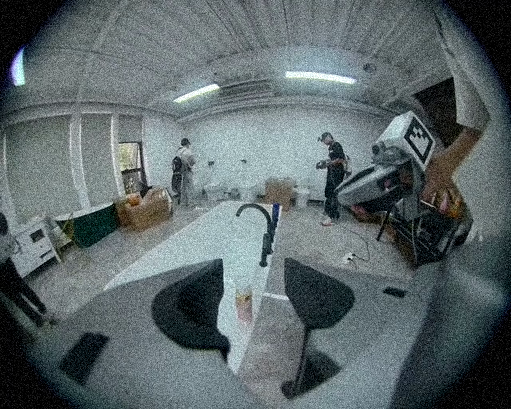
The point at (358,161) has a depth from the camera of two hundred sixty-five centimetres.
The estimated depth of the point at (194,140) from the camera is three hundred seventy centimetres.
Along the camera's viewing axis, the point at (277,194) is two hundred seventy-three centimetres out.
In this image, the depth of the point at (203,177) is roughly four hundred six centimetres.
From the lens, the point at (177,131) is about three hundred thirty-eight centimetres away.
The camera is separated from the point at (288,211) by two hundred seventy-seven centimetres.
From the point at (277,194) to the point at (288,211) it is fifty centimetres.
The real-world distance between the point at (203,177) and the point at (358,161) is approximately four hundred ninety-five centimetres.
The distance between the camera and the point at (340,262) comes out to one hundred twenty-five centimetres.
